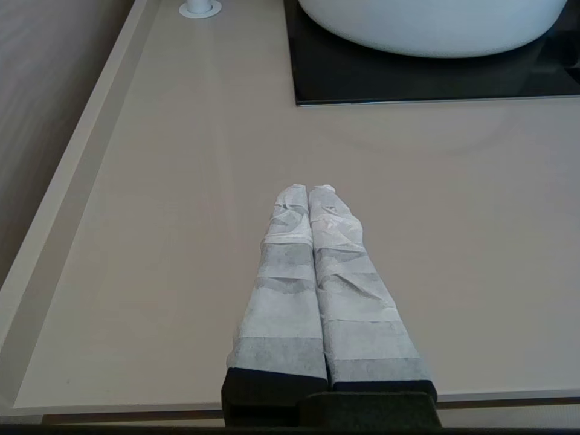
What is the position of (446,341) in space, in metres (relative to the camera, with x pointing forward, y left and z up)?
(0.242, -0.096, -0.076)

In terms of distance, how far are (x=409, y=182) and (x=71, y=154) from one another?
0.27 metres

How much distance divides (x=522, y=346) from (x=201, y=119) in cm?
31.4

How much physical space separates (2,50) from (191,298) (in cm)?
25.6

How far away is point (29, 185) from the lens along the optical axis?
0.34 metres

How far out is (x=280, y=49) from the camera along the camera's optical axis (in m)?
0.45

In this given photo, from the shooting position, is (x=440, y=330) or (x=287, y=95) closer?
(x=440, y=330)

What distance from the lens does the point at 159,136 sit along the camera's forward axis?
36.0 centimetres

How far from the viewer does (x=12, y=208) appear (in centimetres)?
31.6

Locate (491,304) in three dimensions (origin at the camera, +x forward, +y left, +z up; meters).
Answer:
(0.257, -0.131, -0.057)

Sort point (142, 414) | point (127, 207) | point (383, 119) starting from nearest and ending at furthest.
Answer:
point (142, 414) → point (127, 207) → point (383, 119)

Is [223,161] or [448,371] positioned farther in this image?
[223,161]

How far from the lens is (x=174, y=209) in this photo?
306 mm

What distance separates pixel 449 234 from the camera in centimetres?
29.3

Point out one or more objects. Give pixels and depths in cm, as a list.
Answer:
- beige counter (189, 241): 28.7 cm
- black cooktop panel (431, 79): 41.5 cm

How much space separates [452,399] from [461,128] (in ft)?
0.80

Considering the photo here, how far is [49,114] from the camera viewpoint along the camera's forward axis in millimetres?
362

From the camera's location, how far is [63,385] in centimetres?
22.5
